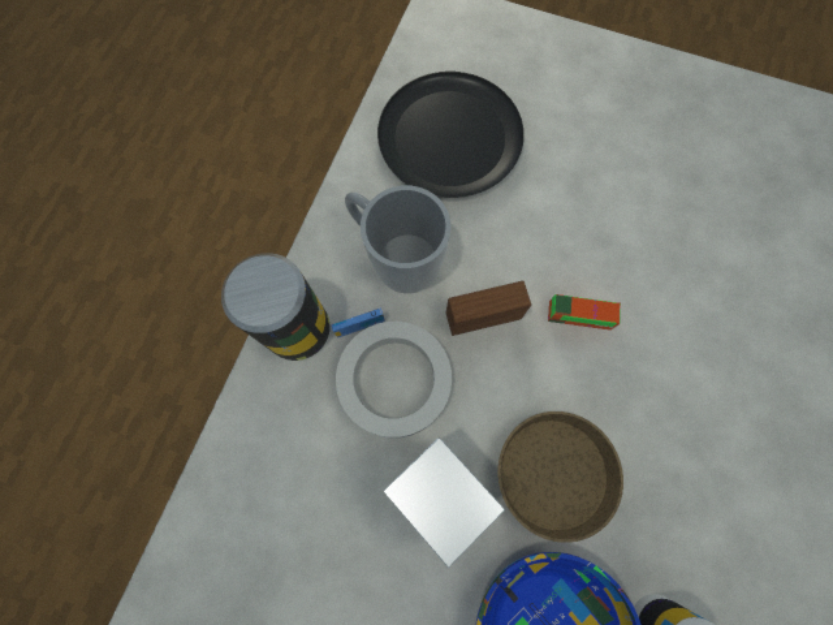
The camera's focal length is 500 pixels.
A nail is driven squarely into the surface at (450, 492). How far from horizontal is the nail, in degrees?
90
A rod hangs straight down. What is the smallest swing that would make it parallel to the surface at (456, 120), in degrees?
90
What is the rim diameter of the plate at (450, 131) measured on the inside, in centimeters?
16
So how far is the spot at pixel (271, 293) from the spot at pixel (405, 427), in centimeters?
17
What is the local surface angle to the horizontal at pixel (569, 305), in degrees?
0
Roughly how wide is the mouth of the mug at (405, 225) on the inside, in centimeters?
7
